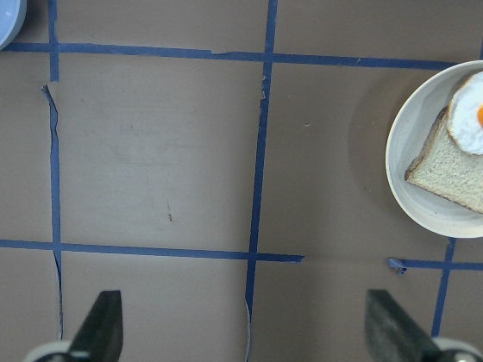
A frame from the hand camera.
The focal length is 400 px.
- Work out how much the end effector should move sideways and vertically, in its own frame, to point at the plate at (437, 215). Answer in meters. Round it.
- right: 0.25 m; down: 0.05 m
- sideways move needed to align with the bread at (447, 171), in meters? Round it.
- right: 0.25 m
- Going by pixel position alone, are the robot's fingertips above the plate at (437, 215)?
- no
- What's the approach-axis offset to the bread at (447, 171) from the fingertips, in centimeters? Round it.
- 30 cm
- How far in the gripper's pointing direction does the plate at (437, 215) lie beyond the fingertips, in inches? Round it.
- 12 in
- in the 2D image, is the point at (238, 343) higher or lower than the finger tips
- lower
